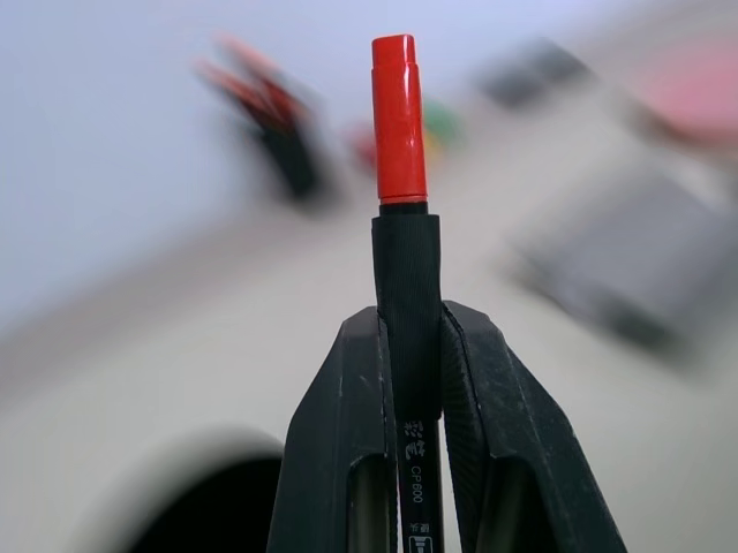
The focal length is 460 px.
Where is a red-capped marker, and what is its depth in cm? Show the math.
Location: (400, 128)
Opposite edges: (393, 36), (403, 201)
Apparent size = √((403 - 393)² + (201 - 36)²) = 165 px
True size ≈ 3.5 cm
Depth = focal length · true size / apparent size = 460 · 3.5 / 165 = 9.8 cm
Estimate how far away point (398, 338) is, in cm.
9.1
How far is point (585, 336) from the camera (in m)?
0.270
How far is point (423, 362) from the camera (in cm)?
9.1
